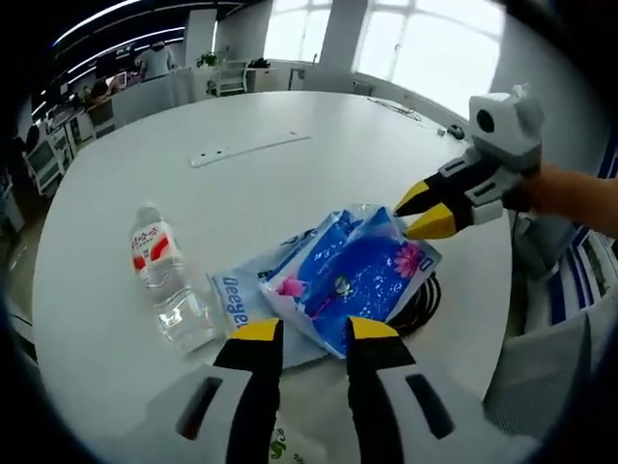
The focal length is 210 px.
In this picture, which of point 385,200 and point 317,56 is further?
point 317,56

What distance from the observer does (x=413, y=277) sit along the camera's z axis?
177 millimetres

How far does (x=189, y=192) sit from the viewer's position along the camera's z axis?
26.5 cm

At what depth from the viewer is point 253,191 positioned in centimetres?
28.8

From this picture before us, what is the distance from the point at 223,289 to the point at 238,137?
0.372 metres

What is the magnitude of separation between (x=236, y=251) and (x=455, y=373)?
0.967ft

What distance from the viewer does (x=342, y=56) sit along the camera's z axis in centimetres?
206.2

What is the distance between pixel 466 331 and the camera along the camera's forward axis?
0.186m

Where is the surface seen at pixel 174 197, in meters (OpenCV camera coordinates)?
(-0.212, -0.050, 0.253)

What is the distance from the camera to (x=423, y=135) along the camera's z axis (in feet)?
2.588

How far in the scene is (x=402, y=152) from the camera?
530 millimetres

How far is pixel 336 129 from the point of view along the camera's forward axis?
0.546 metres

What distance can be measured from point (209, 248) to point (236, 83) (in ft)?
10.580

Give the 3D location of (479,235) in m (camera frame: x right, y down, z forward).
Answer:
(0.356, 0.010, 0.332)

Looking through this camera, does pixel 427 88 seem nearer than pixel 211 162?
No

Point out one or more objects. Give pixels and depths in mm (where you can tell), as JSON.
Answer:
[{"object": "white power strip", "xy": [249, 146], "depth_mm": 387}, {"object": "clear water bottle", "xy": [164, 280]}, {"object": "blue tissue pack", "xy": [353, 280], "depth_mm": 170}, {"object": "white table", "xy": [327, 120], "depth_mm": 596}, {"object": "black cable", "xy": [420, 301]}]

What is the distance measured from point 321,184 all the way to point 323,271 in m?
0.202

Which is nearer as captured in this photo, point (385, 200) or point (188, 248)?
point (188, 248)
